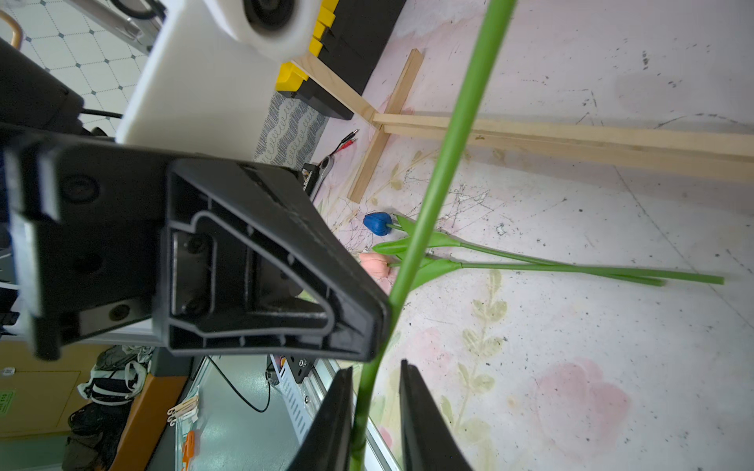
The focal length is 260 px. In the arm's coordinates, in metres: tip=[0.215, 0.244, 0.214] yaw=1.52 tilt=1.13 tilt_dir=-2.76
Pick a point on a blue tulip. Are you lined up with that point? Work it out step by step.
Blue tulip: pixel (377, 222)
Spot straight below the gripper: (531, 383)
Gap right in the picture ≈ -0.146 m
Gap up in the picture ≈ 0.192 m
Picture right, in the arm's axes = (cos(yaw), sin(yaw)) = (cos(1.52), sin(1.52)) = (0.051, 0.999)
Picture up, in the arm's axes = (-sin(yaw), cos(yaw)) = (-0.999, 0.051)
Move = gap right · picture right + gap up · picture up = -0.146 · (0.051, 0.999) + 0.192 · (-0.999, 0.051) = (-0.199, -0.136) m
Goal = tip + move = (0.215, 0.244) + (-0.199, -0.136) = (0.016, 0.108) m
Distance to move = √((-0.199)² + (-0.136)²) = 0.241 m
Lined up (within 0.02 m)? 0.241 ≥ 0.02, so no
